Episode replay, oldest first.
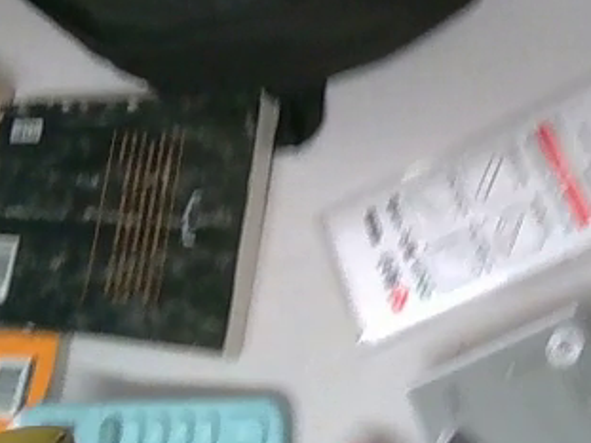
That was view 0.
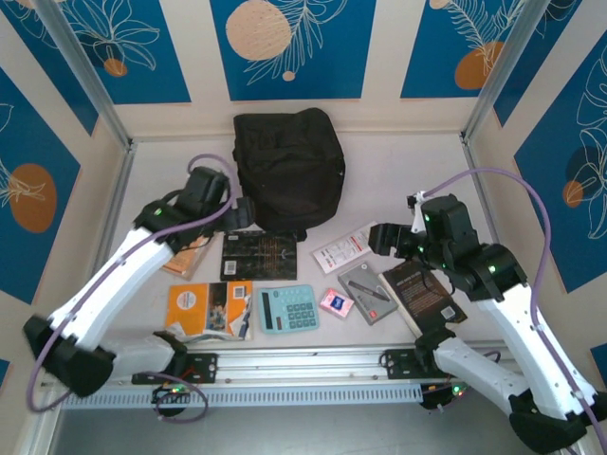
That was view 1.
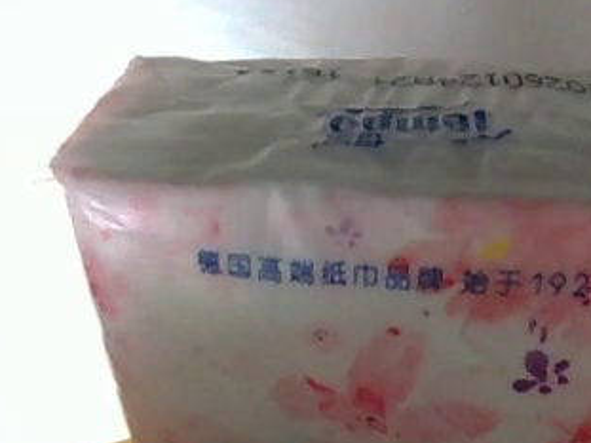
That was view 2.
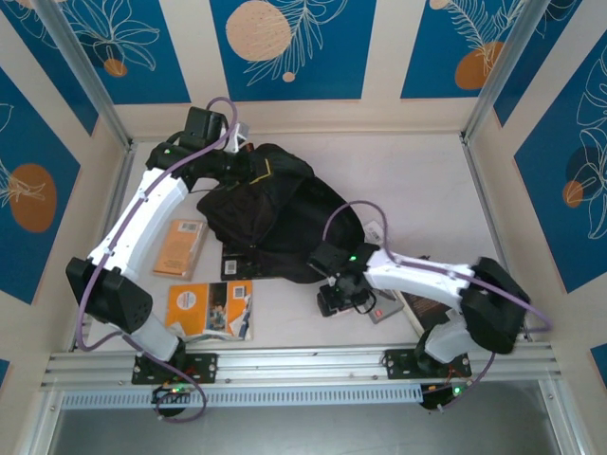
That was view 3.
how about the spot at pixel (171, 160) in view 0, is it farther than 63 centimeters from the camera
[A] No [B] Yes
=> A
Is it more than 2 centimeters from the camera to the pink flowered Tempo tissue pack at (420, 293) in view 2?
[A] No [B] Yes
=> B
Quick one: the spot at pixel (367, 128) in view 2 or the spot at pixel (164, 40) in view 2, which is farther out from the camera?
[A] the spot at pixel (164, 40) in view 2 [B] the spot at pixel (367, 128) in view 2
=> A
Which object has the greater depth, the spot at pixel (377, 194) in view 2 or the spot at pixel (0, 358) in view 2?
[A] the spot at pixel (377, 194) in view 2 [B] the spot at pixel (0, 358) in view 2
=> B
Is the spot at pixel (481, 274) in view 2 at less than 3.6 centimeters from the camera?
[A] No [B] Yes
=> A
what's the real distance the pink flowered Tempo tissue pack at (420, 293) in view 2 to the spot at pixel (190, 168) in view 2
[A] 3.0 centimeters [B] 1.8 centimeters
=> B
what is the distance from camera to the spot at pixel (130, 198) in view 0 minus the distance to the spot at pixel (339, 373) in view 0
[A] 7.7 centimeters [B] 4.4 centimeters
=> A
